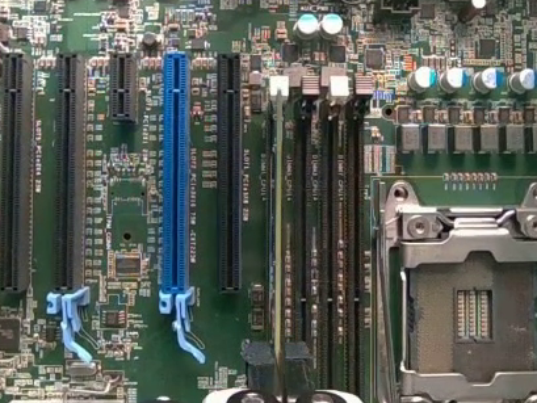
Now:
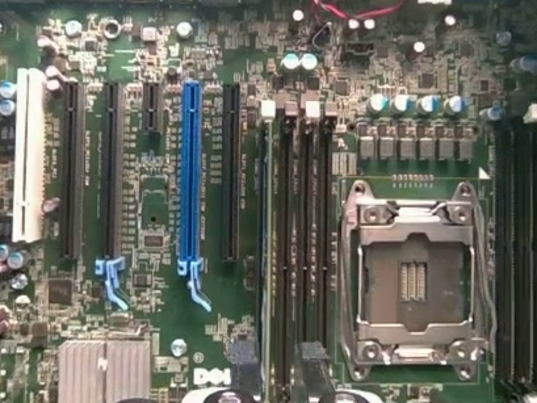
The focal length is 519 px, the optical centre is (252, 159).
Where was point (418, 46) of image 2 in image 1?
[477, 1]
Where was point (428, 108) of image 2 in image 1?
[491, 84]
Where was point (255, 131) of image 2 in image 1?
[261, 118]
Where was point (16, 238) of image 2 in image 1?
out of view
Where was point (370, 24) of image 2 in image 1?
out of view
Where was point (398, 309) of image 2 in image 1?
[454, 352]
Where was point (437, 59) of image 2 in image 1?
[499, 21]
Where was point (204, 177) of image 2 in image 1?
[193, 180]
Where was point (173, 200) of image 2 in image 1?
[154, 210]
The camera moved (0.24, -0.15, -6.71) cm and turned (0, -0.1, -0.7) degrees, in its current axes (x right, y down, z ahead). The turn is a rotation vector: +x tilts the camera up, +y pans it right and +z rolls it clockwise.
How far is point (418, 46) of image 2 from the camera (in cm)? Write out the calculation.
In image 1: (477, 1)
Lens distortion: small
Without the rotation = (477, 1) rotated by (0, 0.1, 0.7) degrees = (480, 4)
Disparity in x = 480 - 418 = 62 px
Pixels from centre = 480 - 252 = 228 px
Depth = (focal length * move right - pixels from centre * move ahead) / disparity = (519 * 0.24 - 228 * (-6.71)) / 62 = (124.56 - (-1529.88)) / 62 = 1654.44 / 62 = 26.7 cm
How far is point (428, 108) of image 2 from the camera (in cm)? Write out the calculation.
In image 1: (491, 84)
Lens distortion: small
Without the rotation = (491, 84) rotated by (0, 0.1, 0.7) degrees = (493, 87)
Disparity in x = 493 - 428 = 65 px
Pixels from centre = 493 - 252 = 241 px
Depth = (focal length * move right - pixels from centre * move ahead) / disparity = (519 * 0.24 - 241 * (-6.71)) / 65 = (124.56 - (-1617.11)) / 65 = 1741.67 / 65 = 26.8 cm
